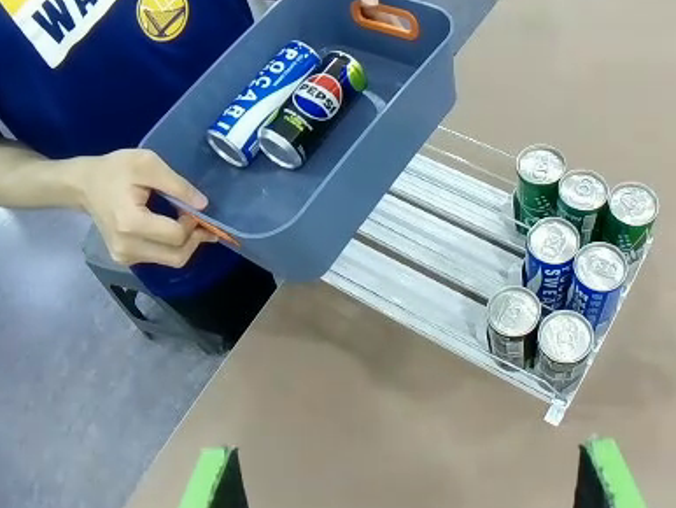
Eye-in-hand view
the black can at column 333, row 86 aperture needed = 2 in
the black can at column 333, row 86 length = 5 in
